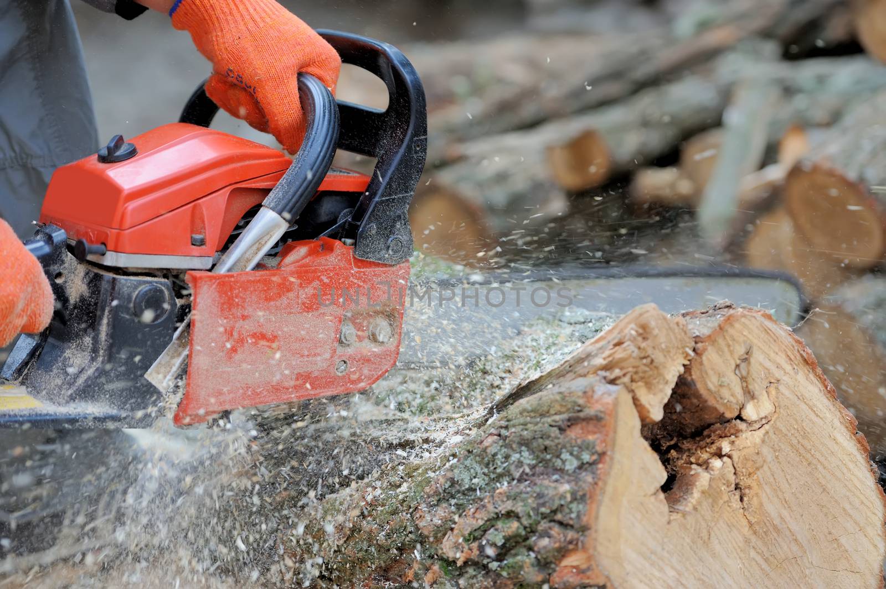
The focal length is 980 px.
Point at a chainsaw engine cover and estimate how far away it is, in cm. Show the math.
Location: (170, 197)
Edges: (40, 218), (364, 176)
Size in the image = sqrt((364 - 40)^2 + (218 - 176)^2) = 327 px
Actual size: about 24.4 cm
Distance = focal length * actual size / size in the image = 980 * 24.4 / 327 = 73.1 cm
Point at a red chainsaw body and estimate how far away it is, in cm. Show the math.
Location: (247, 306)
Edges: (93, 155), (375, 380)
Size in the image = sqrt((375 - 93)^2 + (380 - 155)^2) = 361 px
Actual size: about 27.5 cm
Distance = focal length * actual size / size in the image = 980 * 27.5 / 361 = 74.7 cm
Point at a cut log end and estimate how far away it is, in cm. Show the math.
Location: (793, 255)
Edges: (754, 230), (839, 285)
Size in the image = sqrt((839 - 754)^2 + (285 - 230)^2) = 101 px
Actual size: about 15.0 cm
Distance = focal length * actual size / size in the image = 980 * 15.0 / 101 = 145.5 cm
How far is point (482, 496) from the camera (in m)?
0.647
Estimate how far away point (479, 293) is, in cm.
109.2
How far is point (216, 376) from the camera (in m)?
0.730
